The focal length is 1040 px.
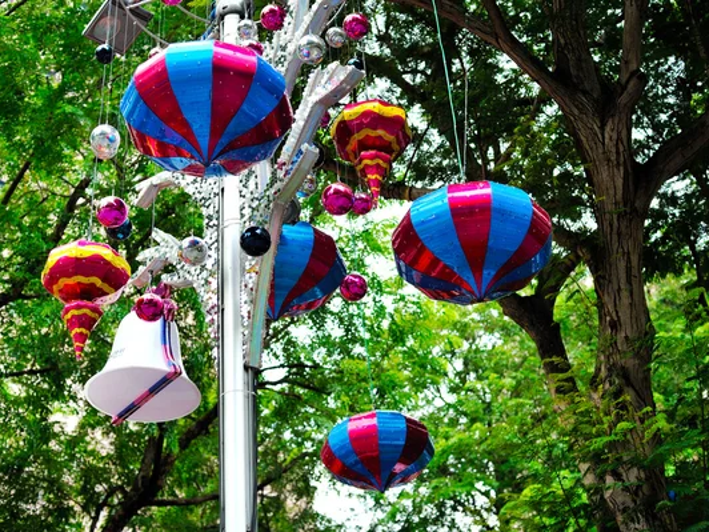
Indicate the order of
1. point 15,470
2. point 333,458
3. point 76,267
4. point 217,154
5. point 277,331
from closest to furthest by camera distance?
point 217,154
point 76,267
point 333,458
point 15,470
point 277,331

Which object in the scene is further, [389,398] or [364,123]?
[389,398]

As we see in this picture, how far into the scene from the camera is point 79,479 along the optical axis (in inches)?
489

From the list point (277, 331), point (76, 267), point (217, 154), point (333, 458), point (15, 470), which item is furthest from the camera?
point (277, 331)

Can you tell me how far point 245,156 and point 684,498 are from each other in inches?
156

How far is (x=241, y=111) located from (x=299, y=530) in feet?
38.3

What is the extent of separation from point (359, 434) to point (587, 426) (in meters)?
2.05

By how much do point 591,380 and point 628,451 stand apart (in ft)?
4.03

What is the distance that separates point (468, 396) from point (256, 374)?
12.2 m

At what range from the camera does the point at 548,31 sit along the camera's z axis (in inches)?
370

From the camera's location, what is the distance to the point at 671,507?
20.9ft

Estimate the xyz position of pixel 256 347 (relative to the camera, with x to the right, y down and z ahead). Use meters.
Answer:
(-0.41, 0.34, 4.32)

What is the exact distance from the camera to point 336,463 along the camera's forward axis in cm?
578

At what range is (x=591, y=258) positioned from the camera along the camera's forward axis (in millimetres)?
7820

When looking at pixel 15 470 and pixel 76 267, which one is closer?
pixel 76 267

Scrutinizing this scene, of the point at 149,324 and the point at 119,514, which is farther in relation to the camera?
the point at 119,514

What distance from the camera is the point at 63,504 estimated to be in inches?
465

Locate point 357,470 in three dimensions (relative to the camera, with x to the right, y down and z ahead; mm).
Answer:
(18, 1125, 5739)

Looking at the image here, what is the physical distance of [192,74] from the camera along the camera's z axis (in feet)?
12.4

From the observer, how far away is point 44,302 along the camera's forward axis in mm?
10360

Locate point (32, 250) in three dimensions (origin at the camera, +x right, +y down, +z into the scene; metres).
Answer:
(-3.28, -0.16, 10.57)

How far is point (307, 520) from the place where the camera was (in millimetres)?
14696

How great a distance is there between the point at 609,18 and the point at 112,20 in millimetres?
4954
